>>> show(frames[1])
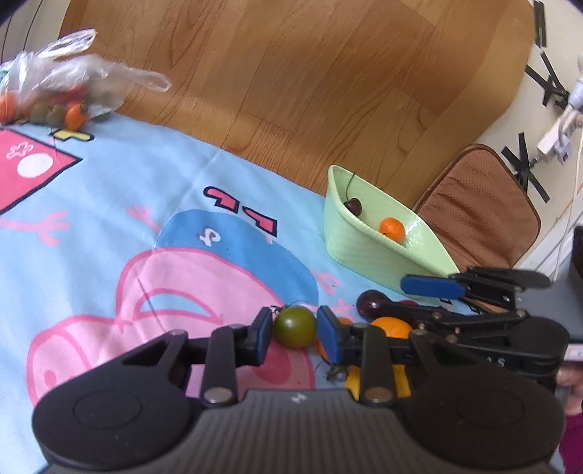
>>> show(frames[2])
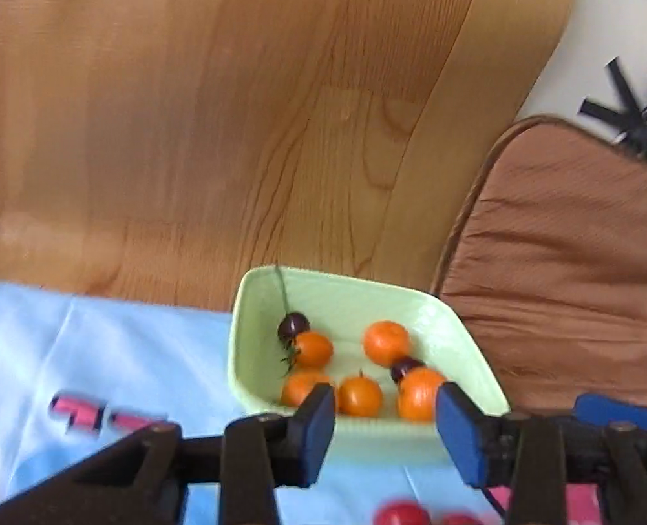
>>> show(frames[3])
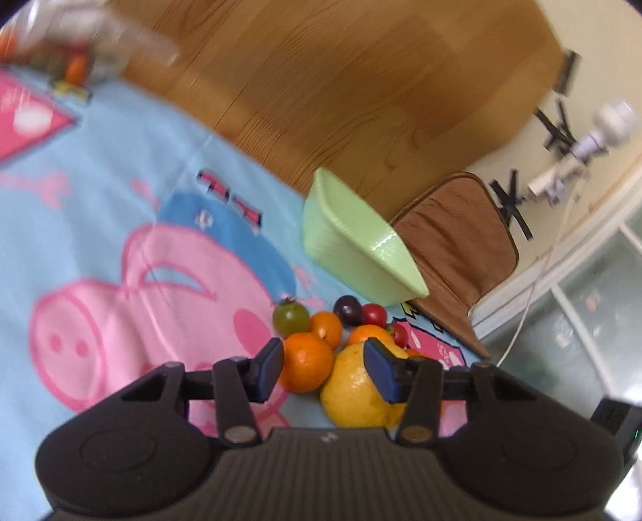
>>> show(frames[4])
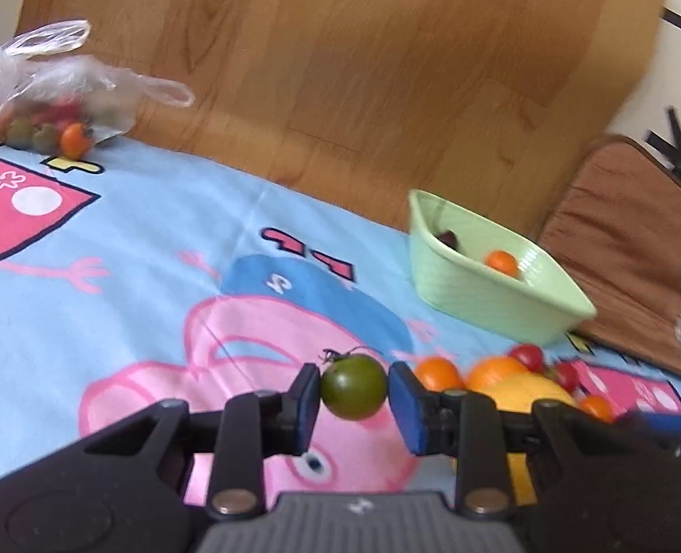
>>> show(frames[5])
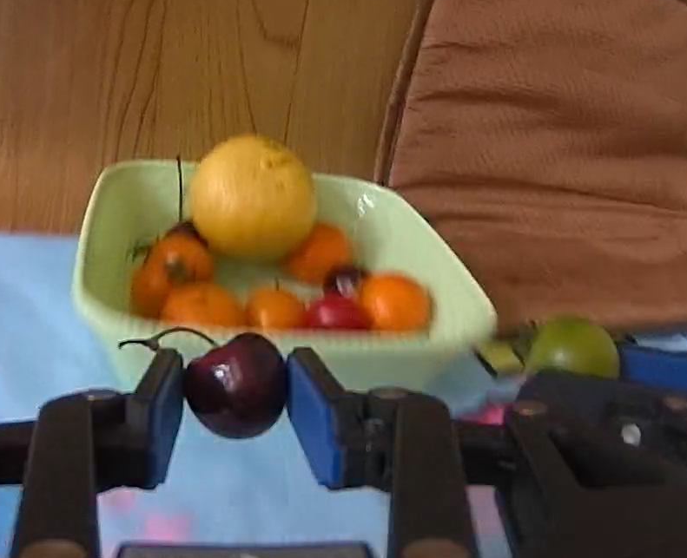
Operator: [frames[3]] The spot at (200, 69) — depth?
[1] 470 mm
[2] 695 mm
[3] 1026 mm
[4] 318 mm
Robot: 4
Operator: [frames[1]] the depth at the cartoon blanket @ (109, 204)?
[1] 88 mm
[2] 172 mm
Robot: 2
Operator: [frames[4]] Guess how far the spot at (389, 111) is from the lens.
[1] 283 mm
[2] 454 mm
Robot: 2
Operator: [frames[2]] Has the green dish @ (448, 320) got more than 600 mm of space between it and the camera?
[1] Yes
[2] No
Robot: 2
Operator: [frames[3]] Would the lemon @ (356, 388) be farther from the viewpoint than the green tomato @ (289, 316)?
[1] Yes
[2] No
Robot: 2
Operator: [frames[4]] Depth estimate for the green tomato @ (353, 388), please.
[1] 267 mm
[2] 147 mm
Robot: 2
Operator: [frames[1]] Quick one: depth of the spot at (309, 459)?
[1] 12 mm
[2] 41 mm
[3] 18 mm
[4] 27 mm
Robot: 2
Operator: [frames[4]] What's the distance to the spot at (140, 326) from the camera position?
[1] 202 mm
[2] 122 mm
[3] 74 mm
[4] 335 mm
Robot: 1
